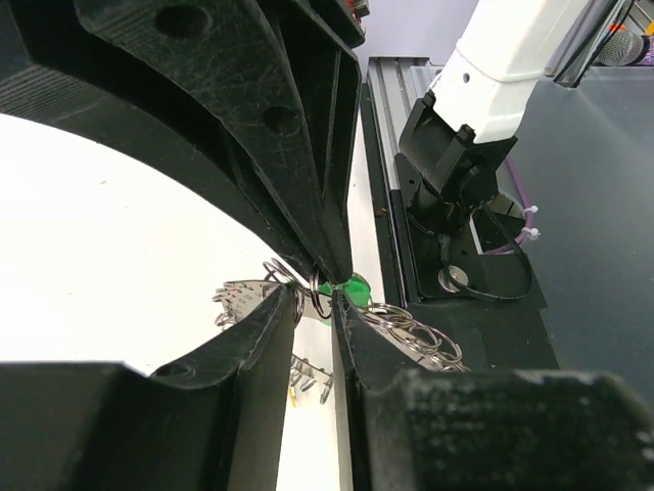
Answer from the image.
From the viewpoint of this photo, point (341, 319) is 4 inches away.
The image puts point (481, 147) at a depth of 12 inches.
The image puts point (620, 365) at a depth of 15 inches.
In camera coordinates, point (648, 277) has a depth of 17 inches.
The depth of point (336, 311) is 5 inches.
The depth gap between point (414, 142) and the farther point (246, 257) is 3 inches.
